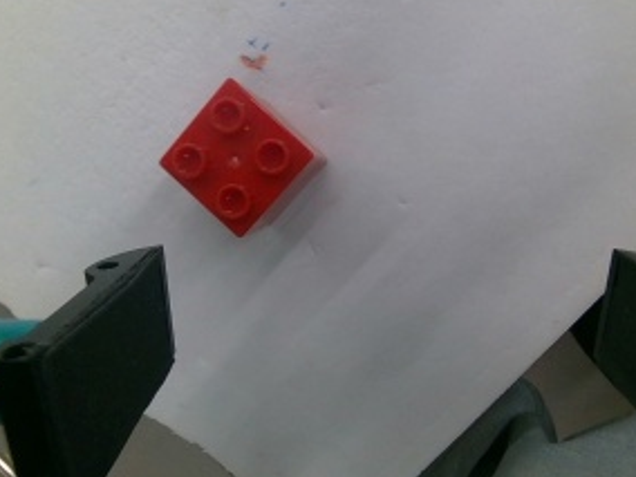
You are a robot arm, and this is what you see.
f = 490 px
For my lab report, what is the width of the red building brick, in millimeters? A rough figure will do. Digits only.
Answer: 31
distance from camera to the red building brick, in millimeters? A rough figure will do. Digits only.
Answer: 128
